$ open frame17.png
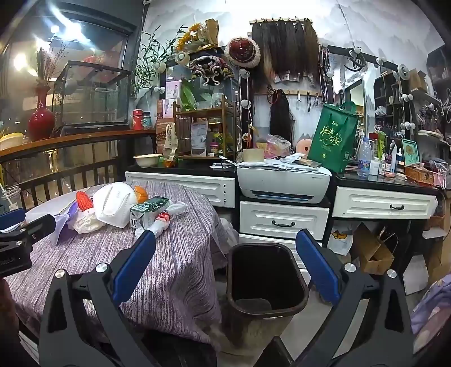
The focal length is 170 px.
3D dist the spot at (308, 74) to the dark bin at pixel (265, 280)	1.167 m.
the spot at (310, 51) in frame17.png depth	0.774 m.
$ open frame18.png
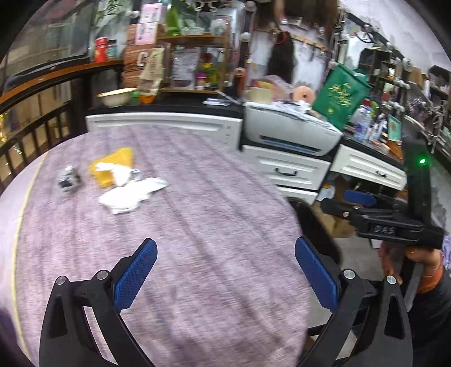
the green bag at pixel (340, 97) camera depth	0.596 m.
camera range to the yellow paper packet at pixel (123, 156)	0.297 m.
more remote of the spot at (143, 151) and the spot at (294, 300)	The spot at (143, 151).
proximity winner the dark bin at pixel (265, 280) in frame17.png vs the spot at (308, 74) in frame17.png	The dark bin at pixel (265, 280) in frame17.png.
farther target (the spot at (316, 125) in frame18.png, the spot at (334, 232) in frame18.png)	The spot at (334, 232) in frame18.png.
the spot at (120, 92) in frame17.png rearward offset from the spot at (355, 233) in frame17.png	0.219 m.
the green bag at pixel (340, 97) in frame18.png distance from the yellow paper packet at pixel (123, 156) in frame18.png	0.874 m.
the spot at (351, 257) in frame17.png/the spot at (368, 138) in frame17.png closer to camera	The spot at (368, 138) in frame17.png.
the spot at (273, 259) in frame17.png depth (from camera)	0.567 m.
